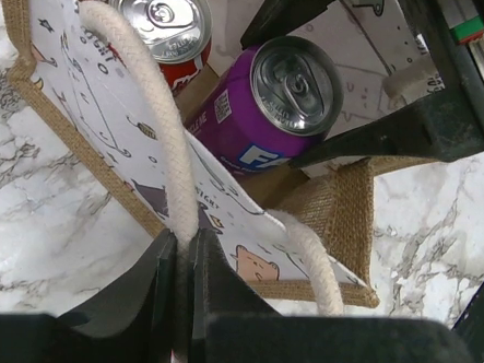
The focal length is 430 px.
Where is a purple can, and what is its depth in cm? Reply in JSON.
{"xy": [274, 104], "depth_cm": 21.1}
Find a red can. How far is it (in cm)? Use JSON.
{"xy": [161, 0], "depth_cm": 21.4}
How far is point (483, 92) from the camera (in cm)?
12.0
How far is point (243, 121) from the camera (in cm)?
21.7
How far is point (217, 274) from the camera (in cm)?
10.0
